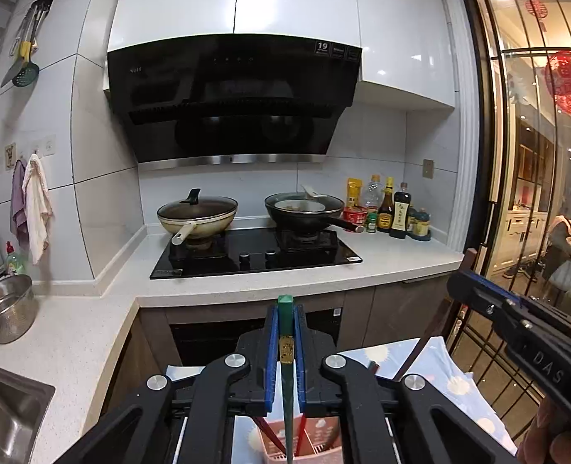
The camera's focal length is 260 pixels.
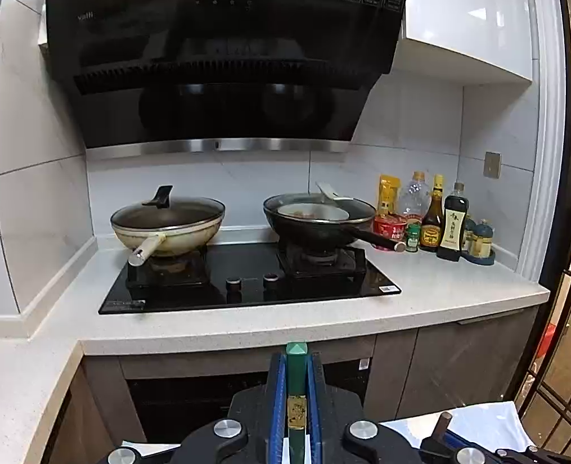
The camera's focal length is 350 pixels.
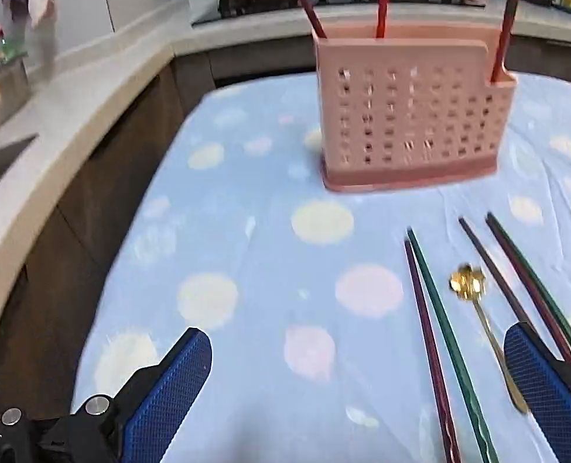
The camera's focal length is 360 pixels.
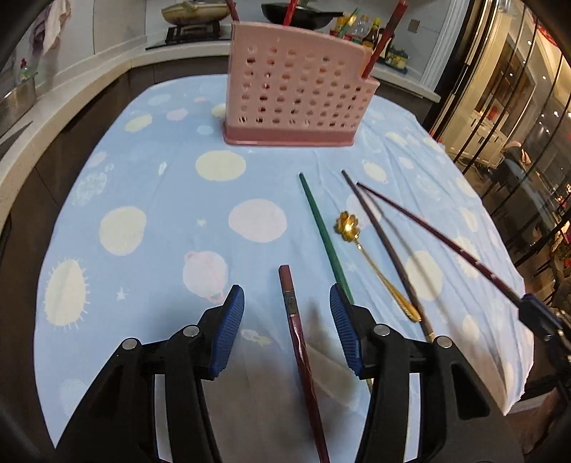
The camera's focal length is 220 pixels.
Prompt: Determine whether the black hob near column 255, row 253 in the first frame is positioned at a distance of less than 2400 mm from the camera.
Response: yes

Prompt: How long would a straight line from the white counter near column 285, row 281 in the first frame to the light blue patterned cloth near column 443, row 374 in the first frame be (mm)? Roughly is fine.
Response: 530 mm

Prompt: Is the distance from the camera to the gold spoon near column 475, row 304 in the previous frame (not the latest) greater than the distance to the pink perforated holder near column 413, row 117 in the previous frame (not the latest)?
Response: no

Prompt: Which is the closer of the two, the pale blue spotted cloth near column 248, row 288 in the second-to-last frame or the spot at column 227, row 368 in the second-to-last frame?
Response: the spot at column 227, row 368 in the second-to-last frame

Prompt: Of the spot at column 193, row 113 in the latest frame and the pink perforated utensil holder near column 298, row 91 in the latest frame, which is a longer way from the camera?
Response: the spot at column 193, row 113 in the latest frame

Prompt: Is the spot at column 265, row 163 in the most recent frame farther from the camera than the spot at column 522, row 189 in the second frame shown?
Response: no

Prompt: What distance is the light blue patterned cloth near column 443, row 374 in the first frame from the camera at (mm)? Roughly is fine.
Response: 457 mm

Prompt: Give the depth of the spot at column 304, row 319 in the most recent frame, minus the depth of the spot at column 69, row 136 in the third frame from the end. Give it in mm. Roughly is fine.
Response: -736 mm

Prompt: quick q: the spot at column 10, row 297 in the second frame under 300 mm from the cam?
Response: no

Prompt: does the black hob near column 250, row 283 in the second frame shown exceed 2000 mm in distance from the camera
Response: no

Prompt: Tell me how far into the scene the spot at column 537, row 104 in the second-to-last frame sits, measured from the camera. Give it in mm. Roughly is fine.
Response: 420 mm

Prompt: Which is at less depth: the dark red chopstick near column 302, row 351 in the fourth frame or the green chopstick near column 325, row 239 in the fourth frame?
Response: the dark red chopstick

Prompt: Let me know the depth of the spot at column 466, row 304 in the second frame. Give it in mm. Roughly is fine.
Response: 799 mm

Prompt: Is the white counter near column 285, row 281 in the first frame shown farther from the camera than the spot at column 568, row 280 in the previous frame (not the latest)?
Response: yes

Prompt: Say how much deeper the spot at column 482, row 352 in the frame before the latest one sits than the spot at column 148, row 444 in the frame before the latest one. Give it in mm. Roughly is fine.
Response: 129 mm

